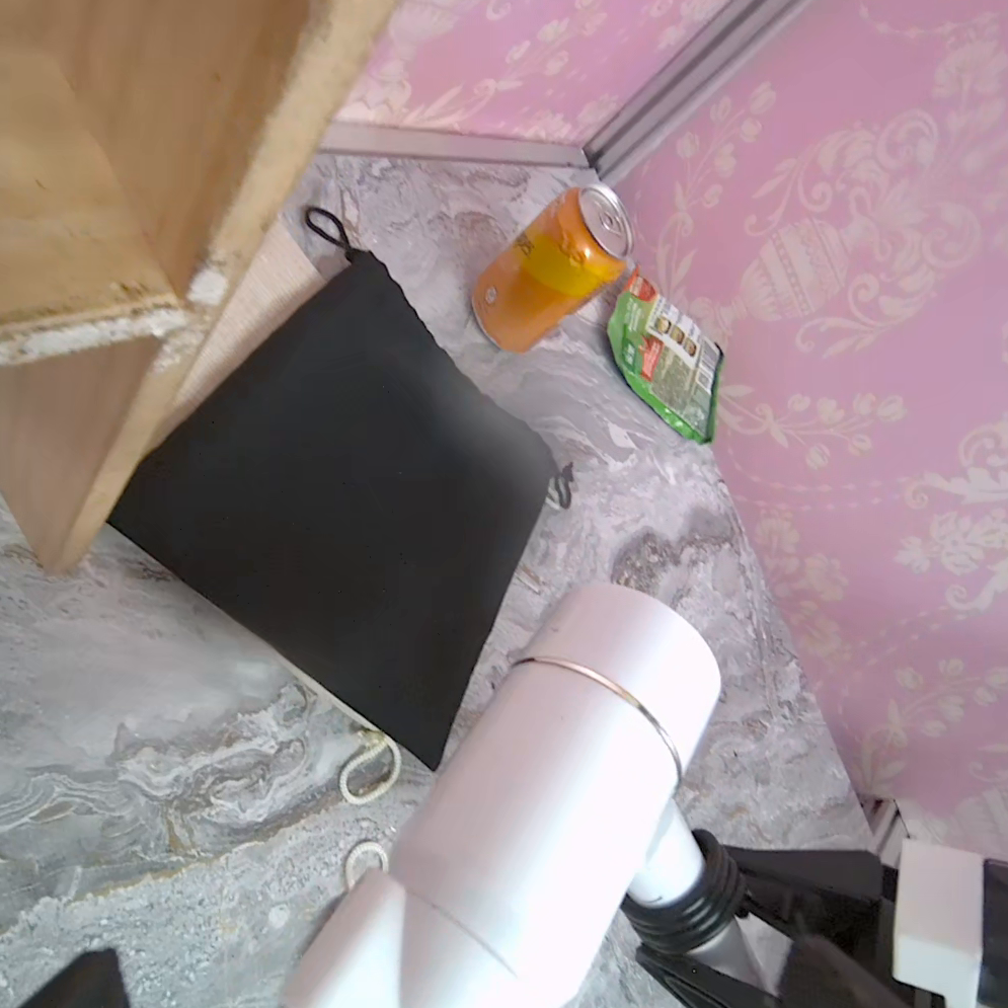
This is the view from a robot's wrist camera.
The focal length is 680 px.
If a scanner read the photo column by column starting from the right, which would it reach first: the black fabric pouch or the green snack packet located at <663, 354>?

the green snack packet

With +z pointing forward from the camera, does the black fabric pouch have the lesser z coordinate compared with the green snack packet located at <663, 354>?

yes

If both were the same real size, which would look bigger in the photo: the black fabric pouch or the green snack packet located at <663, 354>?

the black fabric pouch

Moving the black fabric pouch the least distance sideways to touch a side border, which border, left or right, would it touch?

left

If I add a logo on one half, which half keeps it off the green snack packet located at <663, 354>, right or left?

left

